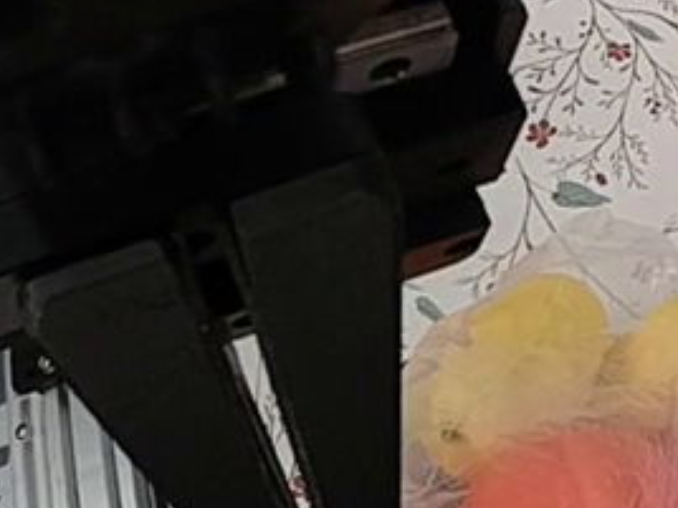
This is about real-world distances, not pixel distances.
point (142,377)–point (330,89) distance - 4.3 cm
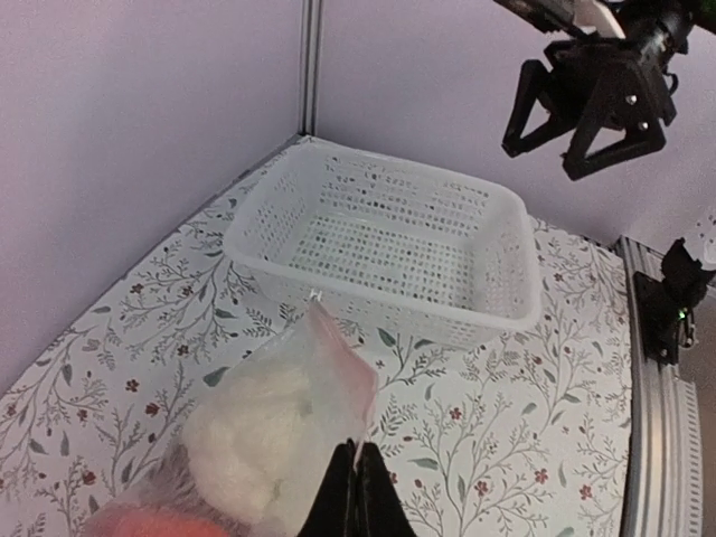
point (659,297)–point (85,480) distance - 81.7 cm
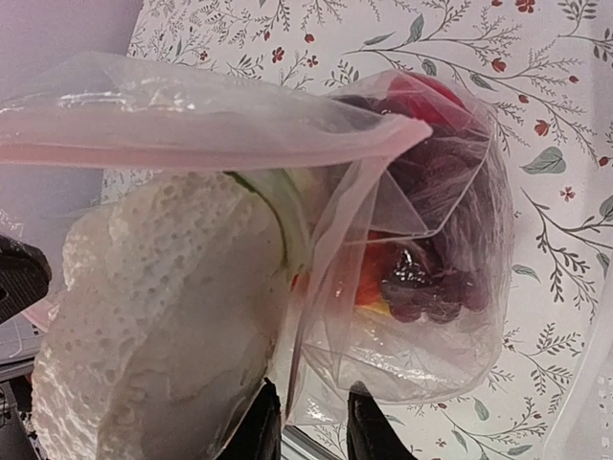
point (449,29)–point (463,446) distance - 35.8 cm
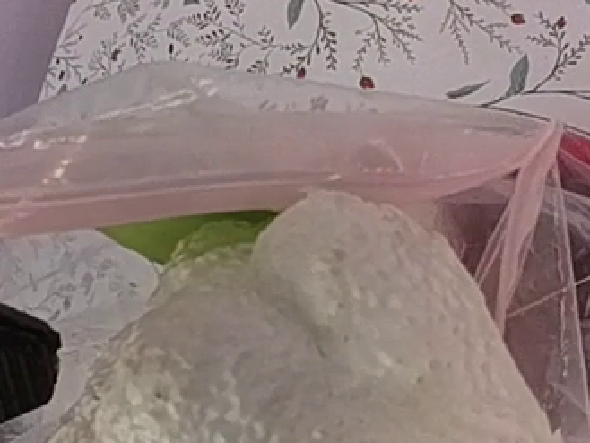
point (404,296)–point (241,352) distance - 2.2 cm
